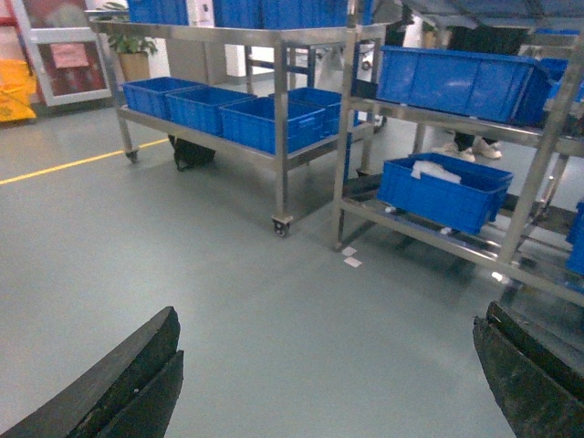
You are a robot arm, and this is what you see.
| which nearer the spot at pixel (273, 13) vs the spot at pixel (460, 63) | the spot at pixel (460, 63) |
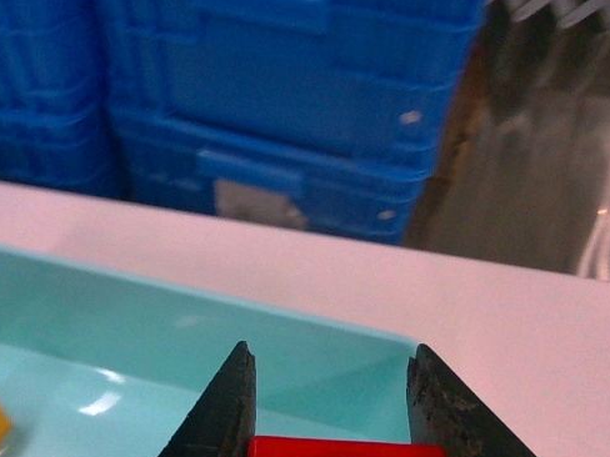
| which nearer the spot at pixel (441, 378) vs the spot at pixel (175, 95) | the spot at pixel (441, 378) |
